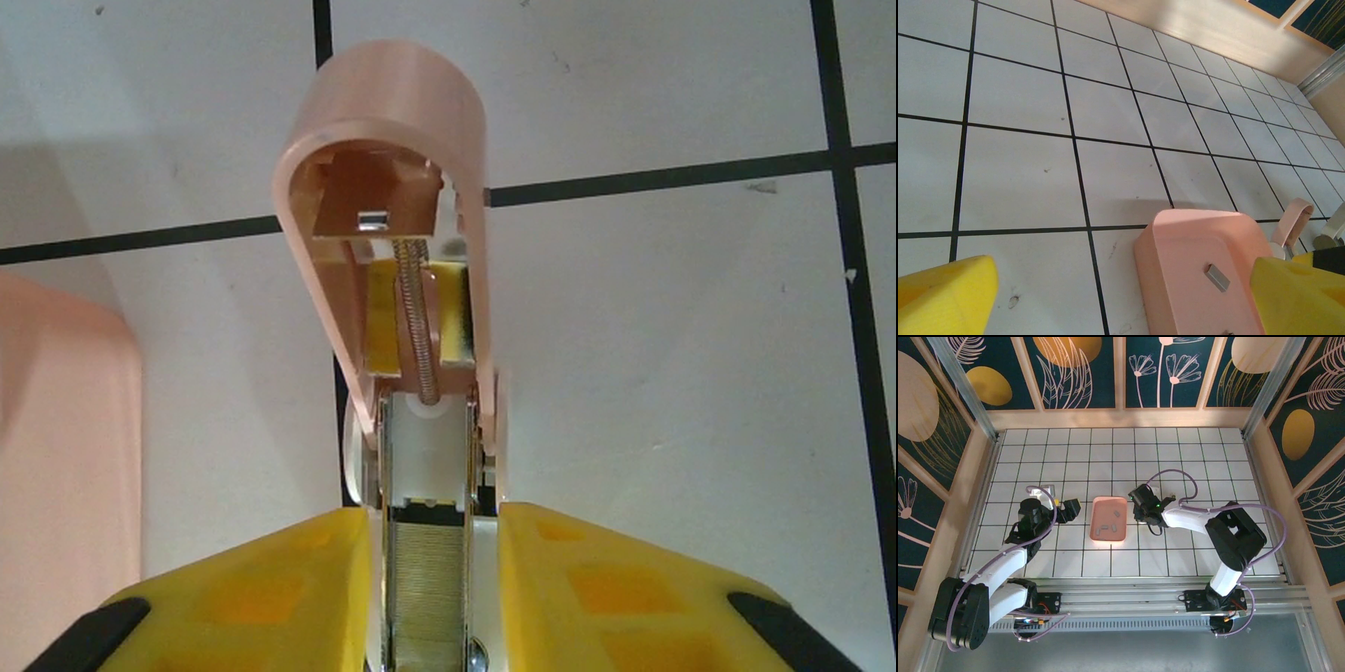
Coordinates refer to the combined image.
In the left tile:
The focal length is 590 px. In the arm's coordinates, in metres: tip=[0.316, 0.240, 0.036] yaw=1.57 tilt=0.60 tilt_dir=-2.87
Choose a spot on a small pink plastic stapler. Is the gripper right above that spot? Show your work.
Small pink plastic stapler: pixel (390, 121)
Spot straight below the gripper: (439, 528)
Offset right in the image ≈ 0.006 m, ignoring height (the point only appears left of the landing spot because of the viewpoint)
Offset up in the image ≈ 0.049 m
Image right, in the arm's axes = (cos(yaw), sin(yaw)) = (cos(1.57), sin(1.57)) = (0.001, 1.000)
Image up, in the arm's axes = (-sin(yaw), cos(yaw)) = (-1.000, 0.001)
Move = offset right * image right + offset up * image up = 0.006 * (0.001, 1.000) + 0.049 * (-1.000, 0.001) = (-0.049, 0.006) m
New position = tip + move = (0.316, 0.240) + (-0.049, 0.006) = (0.267, 0.246) m
Distance to move = sqrt((-0.049)^2 + 0.006^2) = 0.049 m
Lined up (within 0.02 m)? 0.049 >= 0.02, so no
